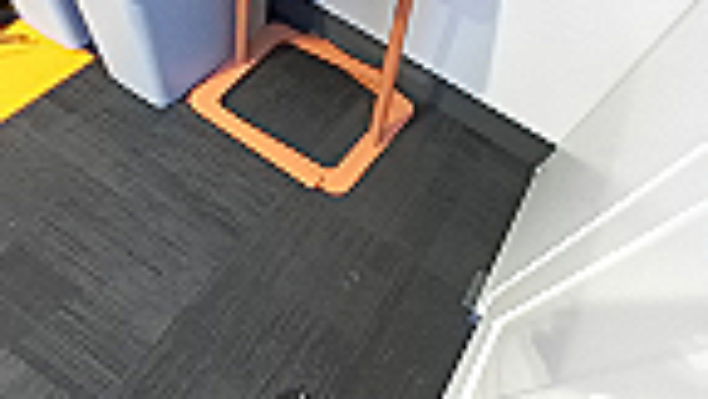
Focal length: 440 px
Please determine how far apart the spot at (297, 155) and the spot at (523, 160) are. Give it in m. Digits only.
=> 0.664
How far away does the spot at (248, 278) sit from the point where this was shot (m)? Digits only.
=> 0.945
What is the depth value of the spot at (204, 268) (m)? Digits only.
=> 0.937
